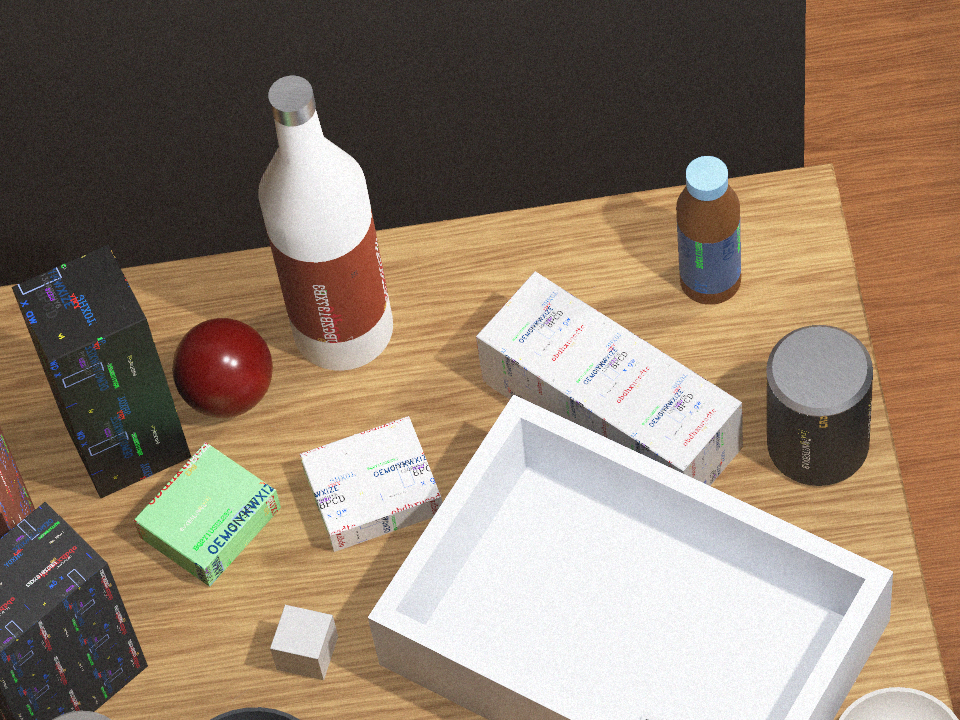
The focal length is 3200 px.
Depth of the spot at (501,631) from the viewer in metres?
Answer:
2.26 m
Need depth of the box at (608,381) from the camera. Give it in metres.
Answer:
2.28 m
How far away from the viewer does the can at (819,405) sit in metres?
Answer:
2.21 m
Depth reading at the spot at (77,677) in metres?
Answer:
2.20 m
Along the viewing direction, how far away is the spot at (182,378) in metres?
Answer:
2.33 m
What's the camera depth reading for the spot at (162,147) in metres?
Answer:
2.62 m
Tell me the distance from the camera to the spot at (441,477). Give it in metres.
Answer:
2.33 m
